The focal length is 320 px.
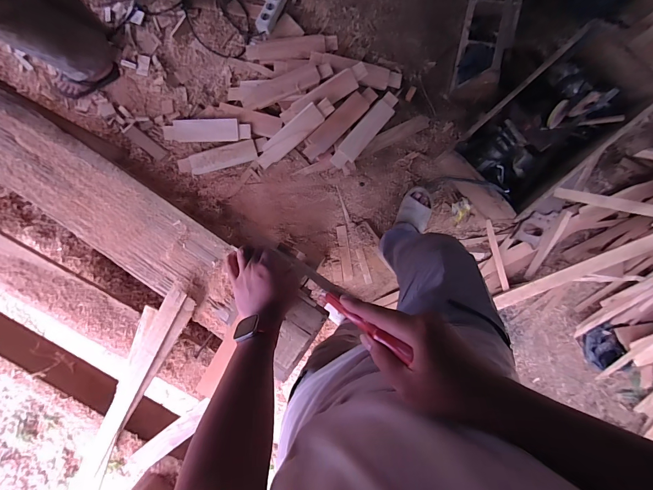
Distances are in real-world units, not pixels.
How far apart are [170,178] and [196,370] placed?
2.719 feet

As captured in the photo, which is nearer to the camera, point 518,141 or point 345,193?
point 518,141

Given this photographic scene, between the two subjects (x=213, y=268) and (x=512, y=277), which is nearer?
(x=213, y=268)

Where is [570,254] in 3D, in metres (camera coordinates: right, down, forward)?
(0.929, 0.037, 1.233)

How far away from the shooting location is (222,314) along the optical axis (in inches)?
23.15

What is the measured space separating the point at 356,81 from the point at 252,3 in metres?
0.501

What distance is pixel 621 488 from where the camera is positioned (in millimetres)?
278

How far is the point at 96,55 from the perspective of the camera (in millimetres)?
1141

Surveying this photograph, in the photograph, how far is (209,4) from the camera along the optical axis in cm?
120.8

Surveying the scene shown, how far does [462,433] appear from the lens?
0.929ft

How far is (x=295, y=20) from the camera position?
1.224 metres

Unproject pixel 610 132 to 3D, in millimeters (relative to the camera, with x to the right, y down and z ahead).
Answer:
(922, -364, 1051)

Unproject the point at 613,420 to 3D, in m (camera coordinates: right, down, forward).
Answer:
(1.031, 0.630, 1.161)

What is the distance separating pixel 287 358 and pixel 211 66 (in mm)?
1163

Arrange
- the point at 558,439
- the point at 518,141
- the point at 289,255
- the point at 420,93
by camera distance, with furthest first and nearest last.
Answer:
the point at 420,93 > the point at 518,141 > the point at 289,255 > the point at 558,439

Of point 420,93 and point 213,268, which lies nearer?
point 213,268

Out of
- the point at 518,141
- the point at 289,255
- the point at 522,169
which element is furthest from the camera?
the point at 522,169

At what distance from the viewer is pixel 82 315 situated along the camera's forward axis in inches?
23.86

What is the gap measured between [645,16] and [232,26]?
57.64 inches

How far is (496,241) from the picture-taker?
123.7cm

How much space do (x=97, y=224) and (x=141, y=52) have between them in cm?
94.4

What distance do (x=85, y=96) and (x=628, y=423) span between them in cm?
229.4

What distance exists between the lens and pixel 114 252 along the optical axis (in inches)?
24.24
